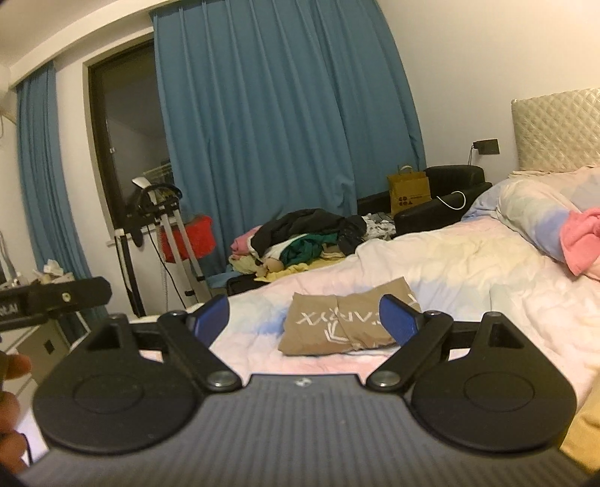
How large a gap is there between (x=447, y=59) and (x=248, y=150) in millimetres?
1451

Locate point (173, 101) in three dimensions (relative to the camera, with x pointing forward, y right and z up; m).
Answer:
(1.553, -0.887, 0.937)

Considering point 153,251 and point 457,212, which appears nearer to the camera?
point 457,212

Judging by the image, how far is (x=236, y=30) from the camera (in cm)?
153.0

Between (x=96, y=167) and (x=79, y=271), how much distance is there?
0.797m

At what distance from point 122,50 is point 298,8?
55.77 inches

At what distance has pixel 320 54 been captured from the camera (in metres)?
1.655

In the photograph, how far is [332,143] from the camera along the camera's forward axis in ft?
5.819

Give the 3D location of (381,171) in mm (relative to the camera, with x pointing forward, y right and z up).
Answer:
(1896, 551, 493)

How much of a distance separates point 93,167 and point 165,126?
2.337ft

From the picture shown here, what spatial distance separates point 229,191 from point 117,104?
1214 mm

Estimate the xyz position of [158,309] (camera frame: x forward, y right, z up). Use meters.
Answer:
(1.765, -1.063, -0.501)

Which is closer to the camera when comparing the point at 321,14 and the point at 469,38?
the point at 469,38

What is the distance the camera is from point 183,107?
1576 mm

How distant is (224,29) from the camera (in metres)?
1.514

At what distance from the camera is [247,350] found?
0.542m

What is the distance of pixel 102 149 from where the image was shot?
1617 mm

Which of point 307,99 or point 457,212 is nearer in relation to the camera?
point 457,212

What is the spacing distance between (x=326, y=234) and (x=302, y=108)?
0.894 meters

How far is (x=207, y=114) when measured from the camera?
5.335 feet

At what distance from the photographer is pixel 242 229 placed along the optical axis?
5.801ft
